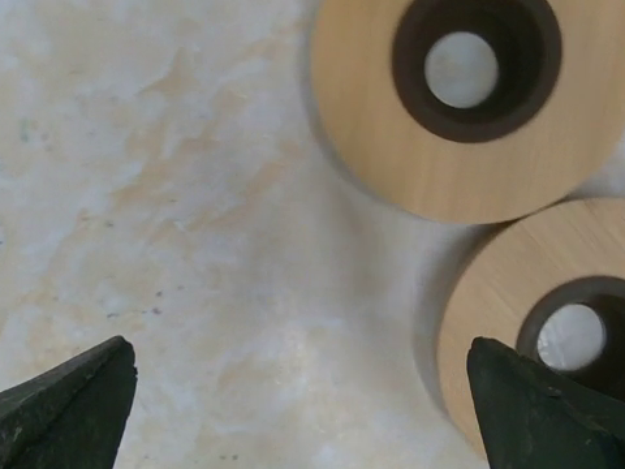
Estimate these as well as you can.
**Question:** left or right of the gripper, the wooden disc near (474, 164)?
(A) right
(B) left
**Answer:** A

**Question:** Say the depth of the wooden disc near (474, 164).
(A) 37.3 cm
(B) 20.8 cm
**Answer:** B

